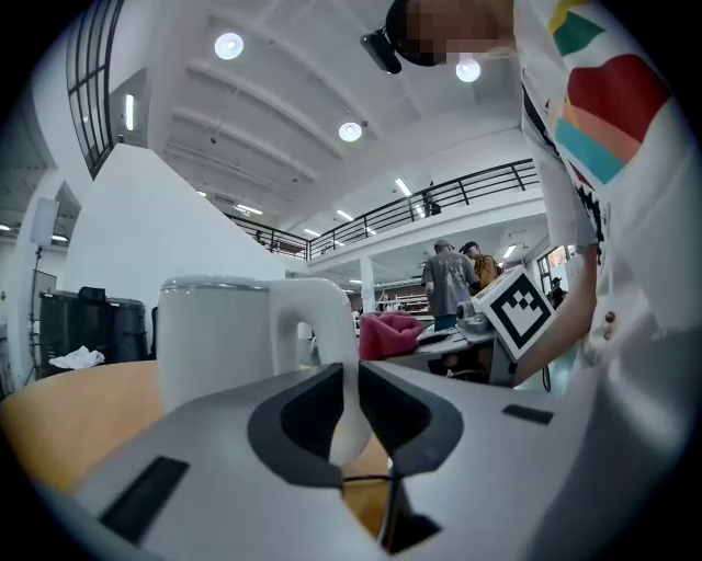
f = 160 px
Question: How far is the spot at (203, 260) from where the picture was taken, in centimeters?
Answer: I'd estimate 220.6 cm.

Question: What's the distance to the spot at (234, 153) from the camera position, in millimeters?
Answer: Roughly 4115 mm from the viewpoint.

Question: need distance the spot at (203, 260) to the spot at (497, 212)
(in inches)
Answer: They're about 219.2 in apart.

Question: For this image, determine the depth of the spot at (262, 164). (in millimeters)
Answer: It's about 4889 mm away.

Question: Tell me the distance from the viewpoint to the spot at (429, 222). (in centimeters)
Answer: Around 342.6 cm.

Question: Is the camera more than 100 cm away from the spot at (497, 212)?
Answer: Yes

